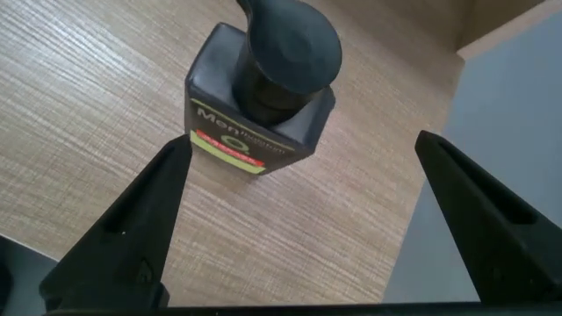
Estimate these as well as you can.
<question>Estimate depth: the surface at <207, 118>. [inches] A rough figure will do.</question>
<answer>5 inches</answer>
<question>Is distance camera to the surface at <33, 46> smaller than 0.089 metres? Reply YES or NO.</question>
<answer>NO</answer>
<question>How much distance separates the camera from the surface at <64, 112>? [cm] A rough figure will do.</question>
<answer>18 centimetres</answer>
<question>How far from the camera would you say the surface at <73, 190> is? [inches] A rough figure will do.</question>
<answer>7 inches</answer>
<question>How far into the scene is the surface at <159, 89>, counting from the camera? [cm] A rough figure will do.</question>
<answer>20 centimetres</answer>
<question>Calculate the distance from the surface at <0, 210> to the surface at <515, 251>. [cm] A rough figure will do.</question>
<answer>24 centimetres</answer>
